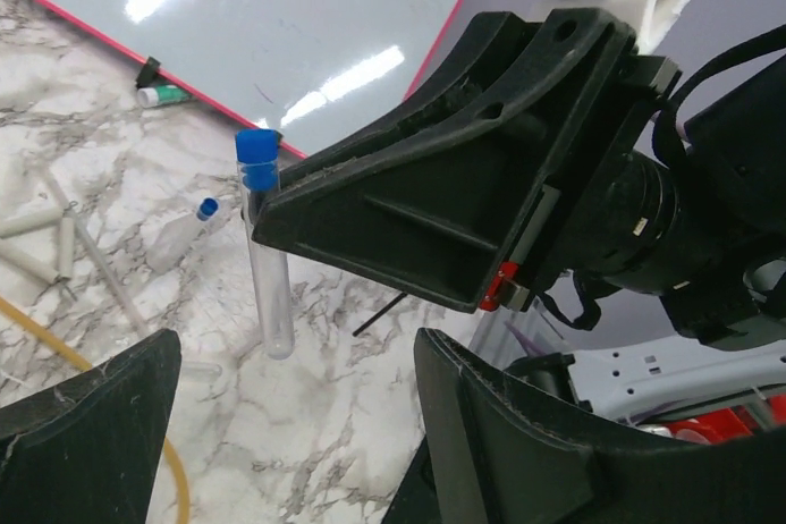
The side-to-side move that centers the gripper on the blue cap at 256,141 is 1.2cm left.
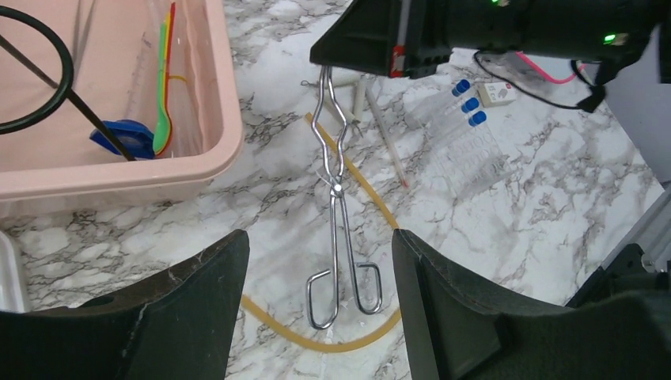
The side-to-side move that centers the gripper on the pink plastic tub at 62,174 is 13.0cm left.
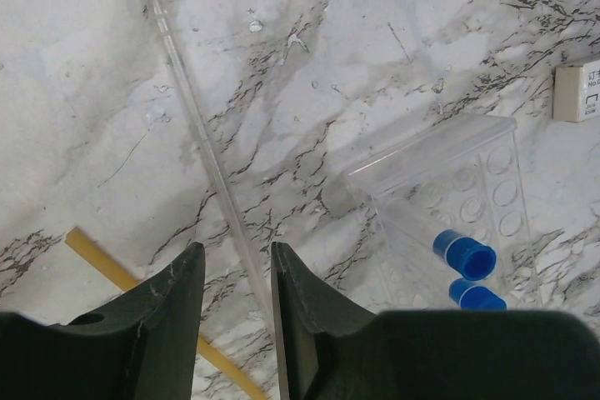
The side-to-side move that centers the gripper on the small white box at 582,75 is 17.7cm right.
